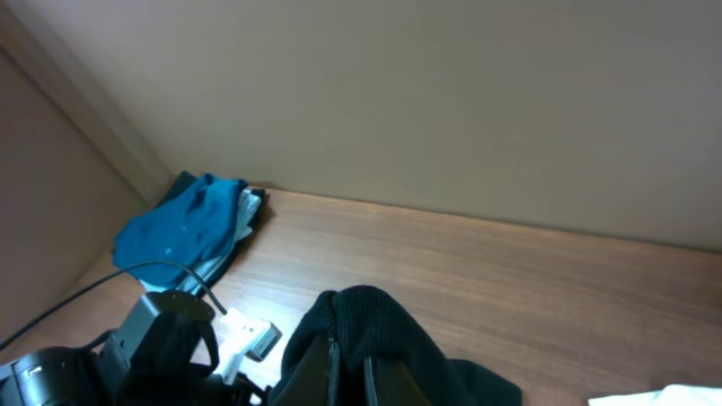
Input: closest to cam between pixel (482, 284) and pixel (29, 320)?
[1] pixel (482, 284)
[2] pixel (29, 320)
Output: [1]
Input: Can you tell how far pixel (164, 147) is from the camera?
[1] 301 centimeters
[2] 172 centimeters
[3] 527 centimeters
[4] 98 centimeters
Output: [4]
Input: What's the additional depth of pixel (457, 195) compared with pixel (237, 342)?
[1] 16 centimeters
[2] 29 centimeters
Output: [2]
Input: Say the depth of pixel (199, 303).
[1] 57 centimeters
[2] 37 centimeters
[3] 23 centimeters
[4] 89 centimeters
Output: [2]
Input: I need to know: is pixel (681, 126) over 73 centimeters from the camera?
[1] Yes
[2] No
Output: [2]
